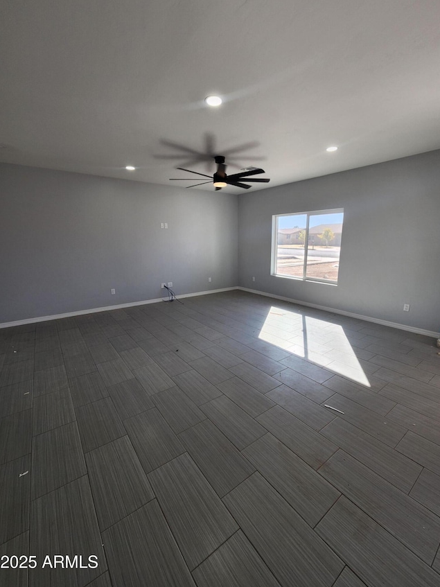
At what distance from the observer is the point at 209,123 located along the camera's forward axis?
2.46 meters

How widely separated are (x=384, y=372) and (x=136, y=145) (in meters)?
4.08

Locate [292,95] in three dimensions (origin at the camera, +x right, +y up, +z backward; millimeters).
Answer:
(626, 1719, -2008)

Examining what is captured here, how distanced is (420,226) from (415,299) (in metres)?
1.11

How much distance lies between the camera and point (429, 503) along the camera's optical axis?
131 centimetres

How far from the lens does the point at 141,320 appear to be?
14.1 feet

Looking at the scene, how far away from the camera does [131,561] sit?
3.53ft

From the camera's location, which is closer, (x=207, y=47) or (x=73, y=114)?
(x=207, y=47)

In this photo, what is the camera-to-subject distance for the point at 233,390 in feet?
7.55

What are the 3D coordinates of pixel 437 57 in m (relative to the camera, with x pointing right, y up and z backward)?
(1.50, 1.63, -1.59)

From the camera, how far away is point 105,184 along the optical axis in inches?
178

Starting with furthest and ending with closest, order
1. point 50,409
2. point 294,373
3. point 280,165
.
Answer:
point 280,165
point 294,373
point 50,409

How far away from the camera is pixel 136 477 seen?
4.85 ft

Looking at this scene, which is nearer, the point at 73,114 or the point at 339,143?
the point at 73,114

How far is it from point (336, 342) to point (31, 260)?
5160 millimetres

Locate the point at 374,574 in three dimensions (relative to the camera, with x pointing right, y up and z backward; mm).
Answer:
(686, -1246, -1025)

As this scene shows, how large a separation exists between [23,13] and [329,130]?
2.73 metres

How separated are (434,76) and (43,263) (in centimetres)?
546

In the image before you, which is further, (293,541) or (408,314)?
(408,314)

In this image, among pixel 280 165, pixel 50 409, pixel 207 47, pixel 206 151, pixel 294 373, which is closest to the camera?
pixel 207 47

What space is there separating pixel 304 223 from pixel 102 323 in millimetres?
4565

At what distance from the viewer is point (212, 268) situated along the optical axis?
628 centimetres

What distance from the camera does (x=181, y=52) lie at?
1.55 metres
